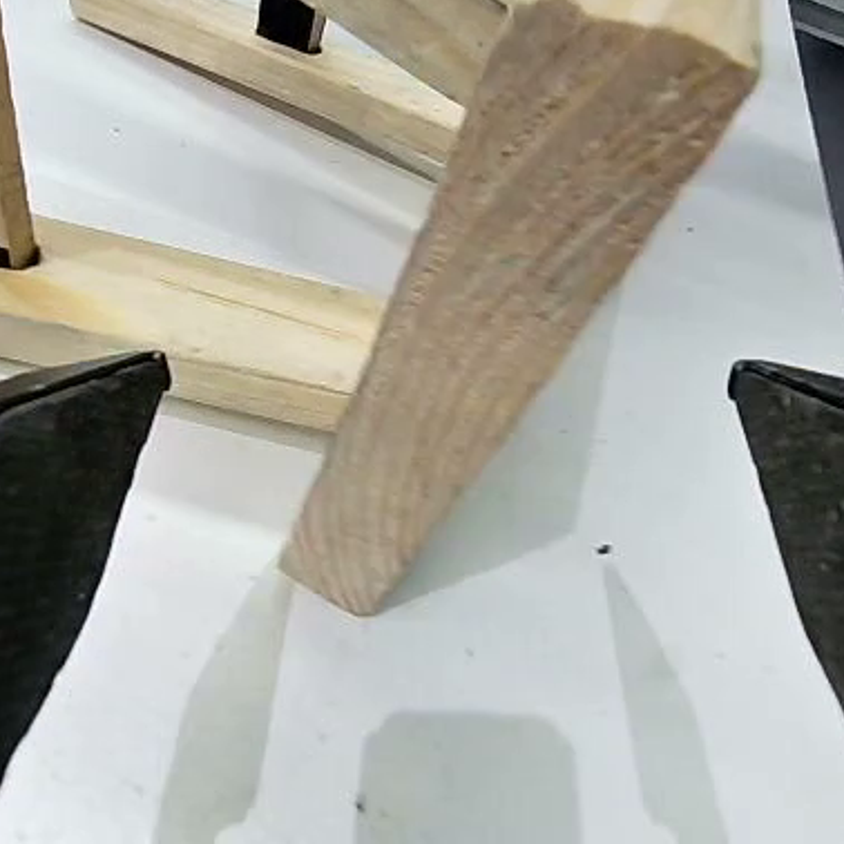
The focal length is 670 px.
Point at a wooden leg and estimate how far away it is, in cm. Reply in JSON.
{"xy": [621, 72], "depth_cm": 7.2}
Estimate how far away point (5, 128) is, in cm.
14.4
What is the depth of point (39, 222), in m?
0.179
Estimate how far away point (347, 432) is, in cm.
11.9
